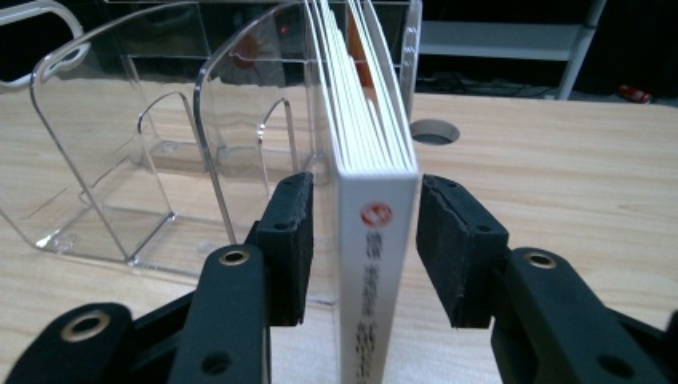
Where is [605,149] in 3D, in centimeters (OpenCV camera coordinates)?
(23.3, -3.7, 30.1)

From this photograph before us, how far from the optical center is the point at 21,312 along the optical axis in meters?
0.199

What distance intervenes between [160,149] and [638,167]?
415mm

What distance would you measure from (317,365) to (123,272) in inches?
5.48

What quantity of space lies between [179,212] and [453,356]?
0.684 feet

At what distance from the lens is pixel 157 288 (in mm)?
208

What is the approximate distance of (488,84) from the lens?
171.3 cm

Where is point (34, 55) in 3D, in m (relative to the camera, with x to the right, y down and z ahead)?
(-0.197, -0.089, 0.224)

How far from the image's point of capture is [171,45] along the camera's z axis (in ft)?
0.763

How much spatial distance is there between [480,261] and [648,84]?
2.203 meters

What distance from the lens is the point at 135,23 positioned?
0.650 feet

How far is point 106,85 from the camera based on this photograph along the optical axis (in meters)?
0.185

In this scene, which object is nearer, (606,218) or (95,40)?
(95,40)

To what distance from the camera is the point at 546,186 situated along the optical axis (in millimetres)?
267

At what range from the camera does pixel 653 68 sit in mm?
1603

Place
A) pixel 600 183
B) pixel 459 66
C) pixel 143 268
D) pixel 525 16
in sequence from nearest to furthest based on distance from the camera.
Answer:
1. pixel 143 268
2. pixel 600 183
3. pixel 525 16
4. pixel 459 66

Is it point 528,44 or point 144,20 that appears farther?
point 528,44
